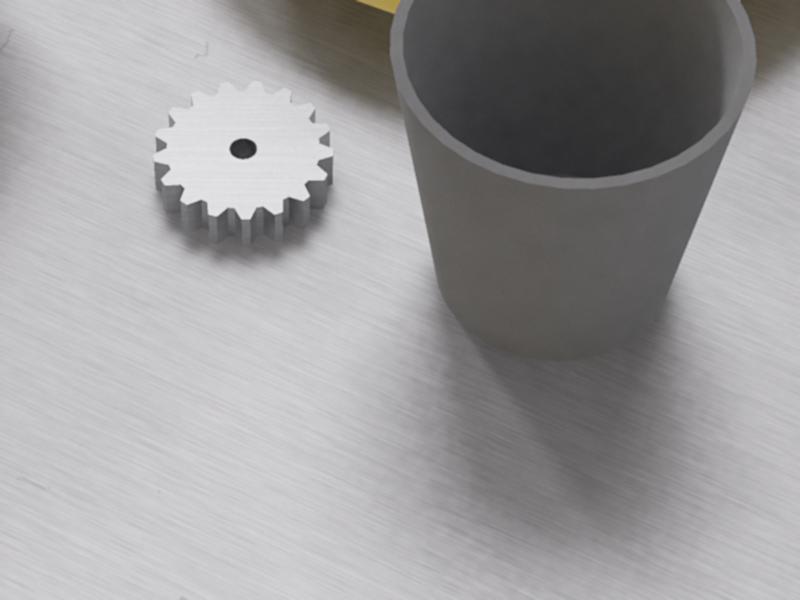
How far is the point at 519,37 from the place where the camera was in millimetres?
823

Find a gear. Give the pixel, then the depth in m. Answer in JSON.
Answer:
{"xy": [243, 163], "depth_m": 0.846}

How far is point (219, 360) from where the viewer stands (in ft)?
2.70

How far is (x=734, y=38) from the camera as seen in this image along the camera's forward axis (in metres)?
0.78

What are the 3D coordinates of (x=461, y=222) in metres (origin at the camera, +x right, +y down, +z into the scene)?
(0.015, -0.018, 0.783)

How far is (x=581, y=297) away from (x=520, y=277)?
0.66 inches

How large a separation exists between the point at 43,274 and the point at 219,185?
0.164 ft

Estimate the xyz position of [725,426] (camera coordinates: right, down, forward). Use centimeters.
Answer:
(8.0, 3.1, 81.3)

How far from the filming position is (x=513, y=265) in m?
0.79

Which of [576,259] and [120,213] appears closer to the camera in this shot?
[576,259]

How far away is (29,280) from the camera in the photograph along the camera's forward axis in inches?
32.94

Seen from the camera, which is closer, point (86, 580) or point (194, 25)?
point (86, 580)

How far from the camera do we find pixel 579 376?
0.82m

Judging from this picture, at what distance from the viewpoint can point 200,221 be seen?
84.6 cm

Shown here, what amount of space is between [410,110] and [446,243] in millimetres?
48

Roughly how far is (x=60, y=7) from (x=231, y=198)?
9.1 cm

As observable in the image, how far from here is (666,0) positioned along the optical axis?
2.642ft
